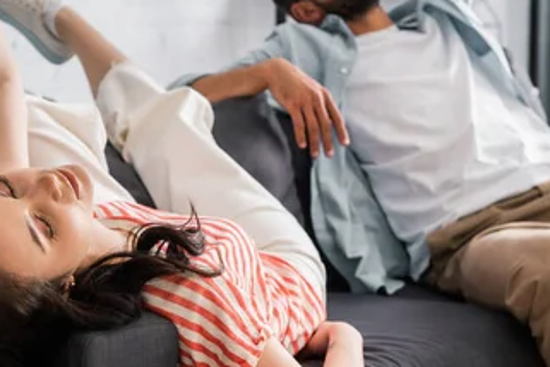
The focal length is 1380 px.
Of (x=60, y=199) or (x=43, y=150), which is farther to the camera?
(x=43, y=150)

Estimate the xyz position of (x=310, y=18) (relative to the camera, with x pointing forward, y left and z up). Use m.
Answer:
(2.78, -0.07, 0.33)

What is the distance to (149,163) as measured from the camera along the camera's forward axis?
89.8 inches

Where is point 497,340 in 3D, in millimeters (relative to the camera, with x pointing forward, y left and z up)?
(2117, -340, -239)

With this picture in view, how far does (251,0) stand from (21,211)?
234 cm

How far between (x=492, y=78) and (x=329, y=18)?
0.36 meters

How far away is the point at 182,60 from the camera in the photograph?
143 inches

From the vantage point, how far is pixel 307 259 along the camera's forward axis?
2.16 metres

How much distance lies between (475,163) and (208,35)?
1.30m

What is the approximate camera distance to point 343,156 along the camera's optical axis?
2596mm

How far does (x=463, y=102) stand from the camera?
2672 millimetres

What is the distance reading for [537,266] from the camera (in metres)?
2.15

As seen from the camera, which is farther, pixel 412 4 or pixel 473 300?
pixel 412 4

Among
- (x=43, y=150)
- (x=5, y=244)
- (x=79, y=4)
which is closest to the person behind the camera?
(x=5, y=244)

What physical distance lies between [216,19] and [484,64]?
110 cm

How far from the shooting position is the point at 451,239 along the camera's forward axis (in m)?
2.49

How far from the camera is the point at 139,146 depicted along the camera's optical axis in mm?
2309

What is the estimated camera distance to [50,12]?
8.22 ft

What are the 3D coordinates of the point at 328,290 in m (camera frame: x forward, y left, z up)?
(2.51, -0.10, -0.19)

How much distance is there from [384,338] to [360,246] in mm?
452

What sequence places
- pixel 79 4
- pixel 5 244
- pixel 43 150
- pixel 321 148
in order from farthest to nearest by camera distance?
pixel 79 4
pixel 321 148
pixel 43 150
pixel 5 244

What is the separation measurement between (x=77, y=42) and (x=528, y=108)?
0.93m
